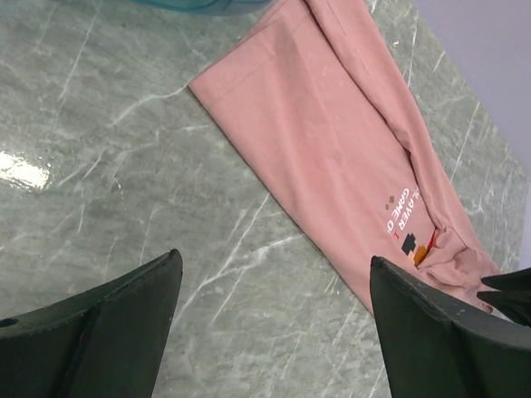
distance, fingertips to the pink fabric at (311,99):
11 inches
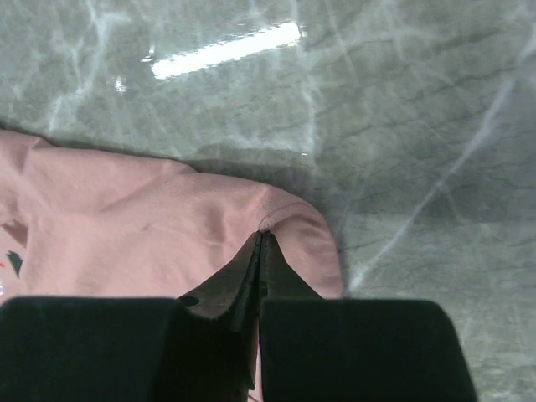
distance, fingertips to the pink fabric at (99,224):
5 inches
